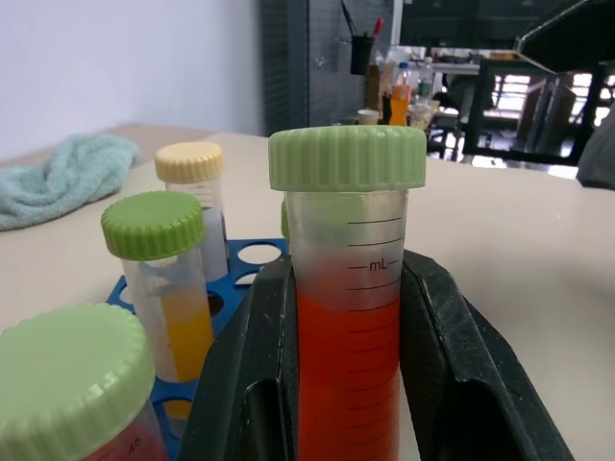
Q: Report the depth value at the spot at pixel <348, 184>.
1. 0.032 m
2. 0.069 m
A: 2
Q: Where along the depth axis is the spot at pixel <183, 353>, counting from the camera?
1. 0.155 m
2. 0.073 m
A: 1
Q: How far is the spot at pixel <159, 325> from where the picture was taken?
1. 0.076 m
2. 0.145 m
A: 2
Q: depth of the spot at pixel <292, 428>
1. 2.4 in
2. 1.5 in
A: 1
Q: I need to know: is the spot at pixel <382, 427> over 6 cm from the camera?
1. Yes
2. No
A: 1
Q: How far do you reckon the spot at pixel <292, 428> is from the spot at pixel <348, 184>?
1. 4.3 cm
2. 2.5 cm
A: 1
